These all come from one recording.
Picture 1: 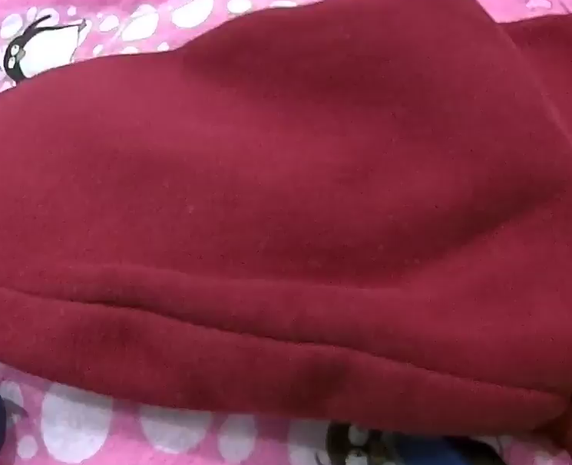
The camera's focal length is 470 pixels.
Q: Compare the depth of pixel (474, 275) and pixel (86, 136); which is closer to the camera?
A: Pixel (474, 275)
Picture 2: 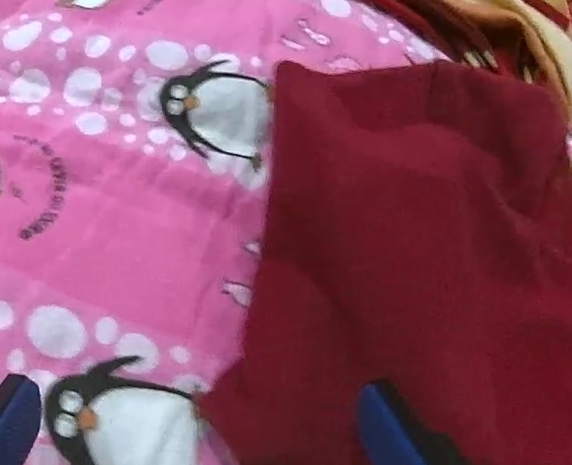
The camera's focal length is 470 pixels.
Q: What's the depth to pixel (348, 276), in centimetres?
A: Approximately 15.7 cm
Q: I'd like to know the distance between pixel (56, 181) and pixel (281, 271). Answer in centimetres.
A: Approximately 9.0 cm
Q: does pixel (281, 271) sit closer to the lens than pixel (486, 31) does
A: Yep
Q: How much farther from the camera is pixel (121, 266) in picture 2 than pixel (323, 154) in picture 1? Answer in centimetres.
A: 3.6 cm
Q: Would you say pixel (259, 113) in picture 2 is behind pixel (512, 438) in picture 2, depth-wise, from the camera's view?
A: Yep
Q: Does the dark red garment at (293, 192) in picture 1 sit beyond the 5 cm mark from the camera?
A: Yep
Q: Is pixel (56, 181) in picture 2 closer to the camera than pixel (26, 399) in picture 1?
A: Nope
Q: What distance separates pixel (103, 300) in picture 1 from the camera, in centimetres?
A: Approximately 9.2 cm
